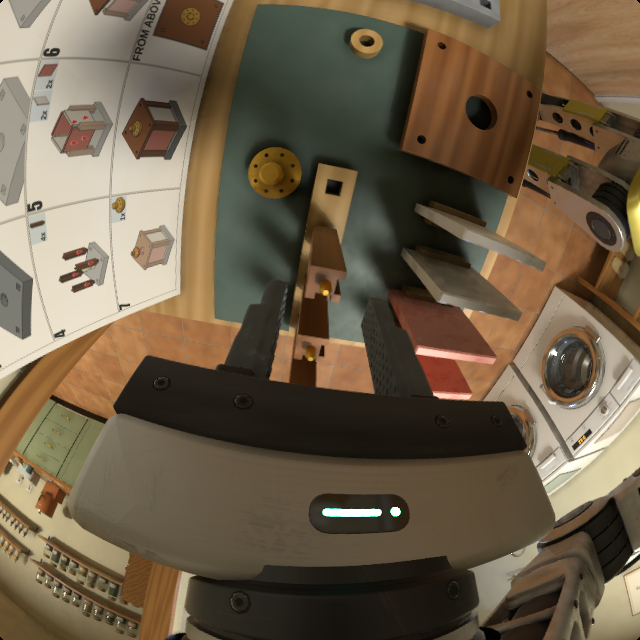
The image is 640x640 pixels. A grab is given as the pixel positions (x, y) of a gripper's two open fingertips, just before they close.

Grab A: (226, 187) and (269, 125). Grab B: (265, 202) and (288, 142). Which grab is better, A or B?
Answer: B

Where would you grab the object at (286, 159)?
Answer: [[271, 138], [281, 206]]

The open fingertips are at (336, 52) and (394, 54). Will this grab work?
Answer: Yes

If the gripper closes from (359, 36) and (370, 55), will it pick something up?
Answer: No

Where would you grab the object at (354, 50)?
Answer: [[339, 37], [389, 54]]

